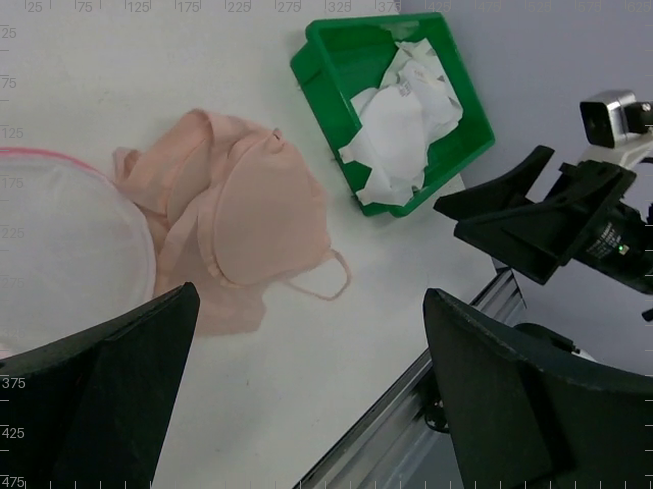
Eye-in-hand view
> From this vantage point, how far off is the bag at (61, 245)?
roughly 29.1 cm
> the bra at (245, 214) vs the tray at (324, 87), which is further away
the tray
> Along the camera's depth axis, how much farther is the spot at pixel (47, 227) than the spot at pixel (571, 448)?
roughly 22.6 cm
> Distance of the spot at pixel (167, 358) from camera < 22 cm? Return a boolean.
true
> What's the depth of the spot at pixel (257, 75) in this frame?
roughly 45.4 cm
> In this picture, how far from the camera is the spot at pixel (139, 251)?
roughly 31.9 cm
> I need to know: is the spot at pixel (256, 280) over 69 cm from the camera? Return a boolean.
false
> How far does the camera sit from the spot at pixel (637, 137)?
roughly 31.7 cm
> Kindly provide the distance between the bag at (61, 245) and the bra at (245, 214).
roughly 13.6 cm
